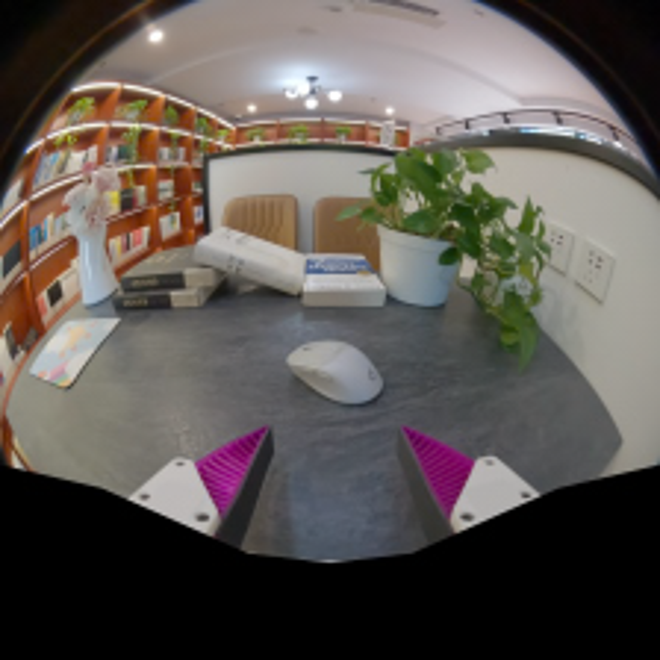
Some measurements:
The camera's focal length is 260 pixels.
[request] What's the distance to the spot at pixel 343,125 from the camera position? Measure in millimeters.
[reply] 3455 mm.
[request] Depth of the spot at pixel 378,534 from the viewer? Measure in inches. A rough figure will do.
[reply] 5 in.
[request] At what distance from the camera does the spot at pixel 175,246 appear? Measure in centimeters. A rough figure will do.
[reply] 254 cm.
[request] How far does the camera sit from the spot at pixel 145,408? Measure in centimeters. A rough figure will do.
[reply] 22 cm.
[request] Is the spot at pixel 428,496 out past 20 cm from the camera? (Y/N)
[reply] N.
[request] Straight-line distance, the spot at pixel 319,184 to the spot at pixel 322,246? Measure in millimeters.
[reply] 515 mm.
